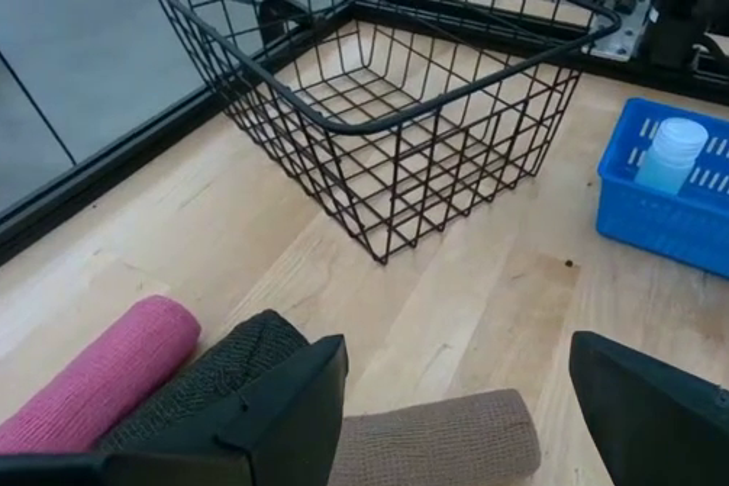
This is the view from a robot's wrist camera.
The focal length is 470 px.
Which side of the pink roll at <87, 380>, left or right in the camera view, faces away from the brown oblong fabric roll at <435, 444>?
left
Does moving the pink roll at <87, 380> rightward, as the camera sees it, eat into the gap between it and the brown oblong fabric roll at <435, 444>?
yes
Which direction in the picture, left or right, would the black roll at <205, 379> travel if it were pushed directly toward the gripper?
right
